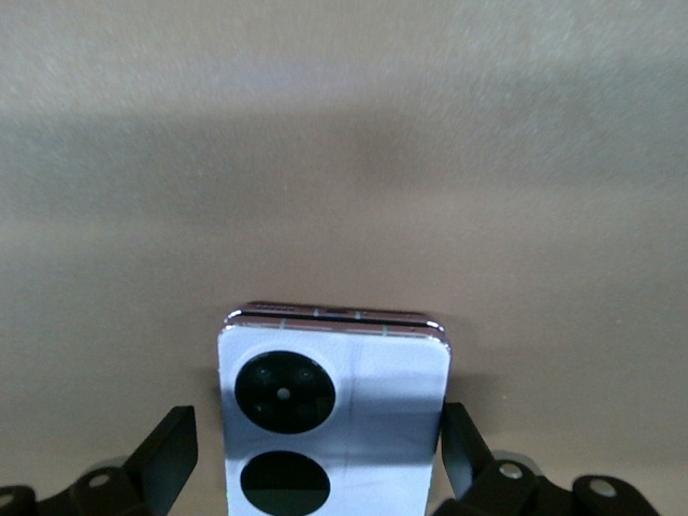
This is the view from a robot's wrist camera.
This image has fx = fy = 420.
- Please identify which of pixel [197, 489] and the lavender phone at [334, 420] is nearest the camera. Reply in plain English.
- The lavender phone at [334, 420] is nearer the lens.
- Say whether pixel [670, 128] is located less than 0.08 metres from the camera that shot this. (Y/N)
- N.
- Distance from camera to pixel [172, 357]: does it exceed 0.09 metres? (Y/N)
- Y.
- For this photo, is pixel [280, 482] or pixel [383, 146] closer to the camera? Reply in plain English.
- Closer: pixel [383, 146]
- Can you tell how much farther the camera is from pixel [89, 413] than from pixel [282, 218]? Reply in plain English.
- Pixel [89, 413] is 0.03 metres farther back.
